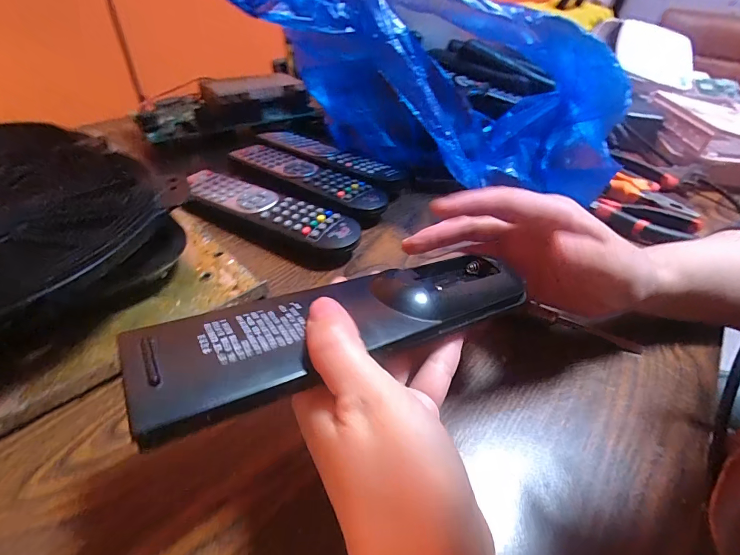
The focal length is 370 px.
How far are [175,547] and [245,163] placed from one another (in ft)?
1.111

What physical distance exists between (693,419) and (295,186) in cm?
34.1

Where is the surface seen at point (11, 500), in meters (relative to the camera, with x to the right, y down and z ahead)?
(-0.160, 0.100, 0.166)

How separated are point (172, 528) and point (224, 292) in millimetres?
144

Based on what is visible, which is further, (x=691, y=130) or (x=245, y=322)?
(x=691, y=130)

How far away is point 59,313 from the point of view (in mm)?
220

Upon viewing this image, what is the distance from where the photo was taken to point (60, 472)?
176 millimetres

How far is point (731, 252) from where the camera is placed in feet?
0.813

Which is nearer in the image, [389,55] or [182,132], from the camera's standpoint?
[389,55]

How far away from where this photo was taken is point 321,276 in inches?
11.55

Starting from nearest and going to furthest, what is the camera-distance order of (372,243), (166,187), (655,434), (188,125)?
1. (655,434)
2. (166,187)
3. (372,243)
4. (188,125)

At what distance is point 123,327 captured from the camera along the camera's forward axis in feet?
0.778

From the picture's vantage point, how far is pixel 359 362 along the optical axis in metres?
0.128

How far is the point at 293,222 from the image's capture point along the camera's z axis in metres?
0.306

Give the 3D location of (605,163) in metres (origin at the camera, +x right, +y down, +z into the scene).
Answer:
(0.207, -0.100, 0.328)

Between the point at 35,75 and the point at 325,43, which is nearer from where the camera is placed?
the point at 325,43

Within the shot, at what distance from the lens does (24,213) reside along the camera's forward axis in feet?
0.771

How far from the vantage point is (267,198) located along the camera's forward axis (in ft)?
1.094

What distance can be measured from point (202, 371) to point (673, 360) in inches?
11.43

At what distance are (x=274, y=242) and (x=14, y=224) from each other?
6.34 inches

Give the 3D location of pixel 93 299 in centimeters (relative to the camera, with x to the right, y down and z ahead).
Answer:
(-17.2, 1.3, 23.1)

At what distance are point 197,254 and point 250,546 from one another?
8.17 inches

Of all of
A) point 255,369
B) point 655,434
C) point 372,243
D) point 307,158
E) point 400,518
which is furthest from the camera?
point 307,158
